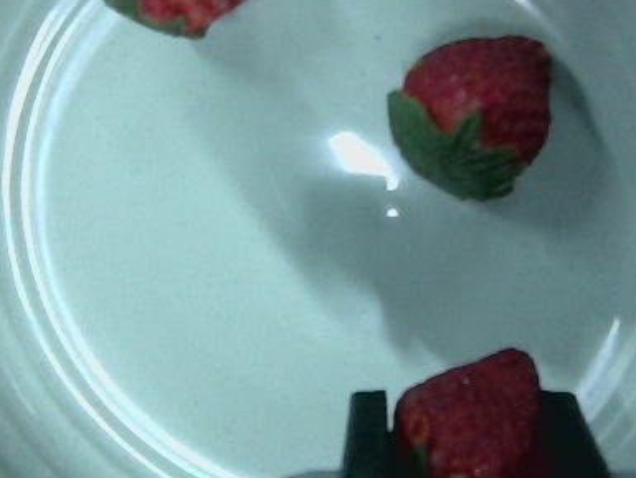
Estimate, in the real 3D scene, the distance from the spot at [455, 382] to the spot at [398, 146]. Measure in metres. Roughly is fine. 0.05 metres
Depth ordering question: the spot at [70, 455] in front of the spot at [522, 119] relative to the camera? no
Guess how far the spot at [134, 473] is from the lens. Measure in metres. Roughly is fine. 0.22 metres
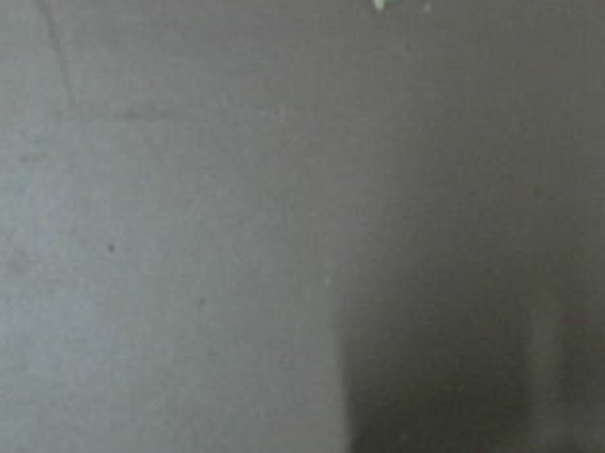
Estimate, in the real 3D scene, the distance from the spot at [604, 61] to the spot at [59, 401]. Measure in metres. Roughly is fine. 0.10 metres
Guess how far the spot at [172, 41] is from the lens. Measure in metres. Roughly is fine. 0.14 metres
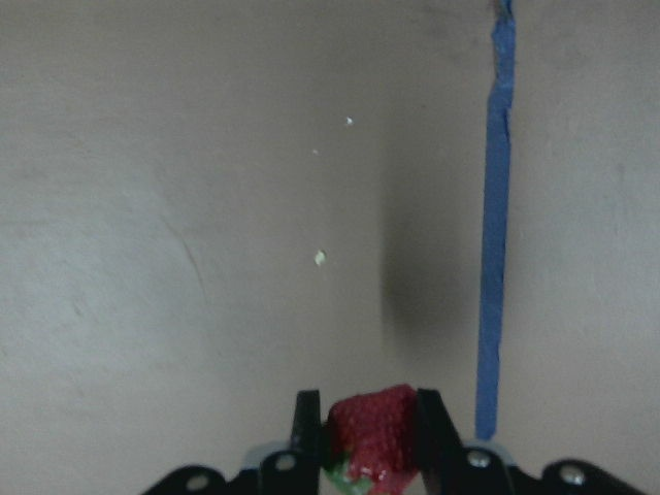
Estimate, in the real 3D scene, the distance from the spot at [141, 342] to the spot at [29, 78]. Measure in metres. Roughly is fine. 0.11 metres
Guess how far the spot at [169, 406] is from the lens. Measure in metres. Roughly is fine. 0.21 metres
